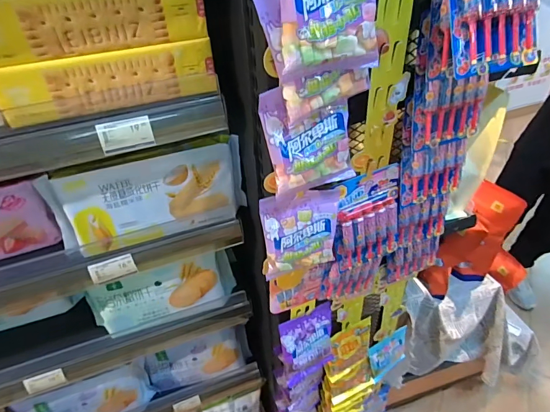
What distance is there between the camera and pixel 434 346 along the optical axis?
1.163 m

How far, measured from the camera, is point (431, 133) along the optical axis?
50.9 centimetres

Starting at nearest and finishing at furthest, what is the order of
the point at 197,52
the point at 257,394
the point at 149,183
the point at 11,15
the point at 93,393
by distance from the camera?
the point at 11,15 < the point at 197,52 < the point at 149,183 < the point at 93,393 < the point at 257,394

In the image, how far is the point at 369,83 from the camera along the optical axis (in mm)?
438

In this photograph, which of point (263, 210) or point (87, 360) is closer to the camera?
point (263, 210)

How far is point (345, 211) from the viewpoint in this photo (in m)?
0.553

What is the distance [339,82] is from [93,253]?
46.6cm

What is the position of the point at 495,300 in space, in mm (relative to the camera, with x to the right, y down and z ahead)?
(720, 307, 1186)

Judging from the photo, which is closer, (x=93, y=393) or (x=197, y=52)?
(x=197, y=52)

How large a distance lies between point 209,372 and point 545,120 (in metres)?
1.495

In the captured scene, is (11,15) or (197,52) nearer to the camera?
(11,15)

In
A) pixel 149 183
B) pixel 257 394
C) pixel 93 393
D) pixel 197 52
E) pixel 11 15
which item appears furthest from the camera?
pixel 257 394

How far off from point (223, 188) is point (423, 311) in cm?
73.4

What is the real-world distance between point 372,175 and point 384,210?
64 millimetres

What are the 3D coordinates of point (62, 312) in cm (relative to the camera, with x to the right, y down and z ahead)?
(-46.5, 23.3, 79.5)

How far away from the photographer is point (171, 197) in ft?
1.935

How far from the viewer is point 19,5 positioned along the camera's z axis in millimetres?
384

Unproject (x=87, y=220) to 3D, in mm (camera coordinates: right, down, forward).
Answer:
(-290, 23, 561)

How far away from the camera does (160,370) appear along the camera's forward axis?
91.0cm

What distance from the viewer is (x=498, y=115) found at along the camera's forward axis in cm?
68.4

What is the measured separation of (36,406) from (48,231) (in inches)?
18.99

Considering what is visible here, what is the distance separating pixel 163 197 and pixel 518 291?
6.664ft

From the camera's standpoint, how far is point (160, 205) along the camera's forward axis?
59.0cm
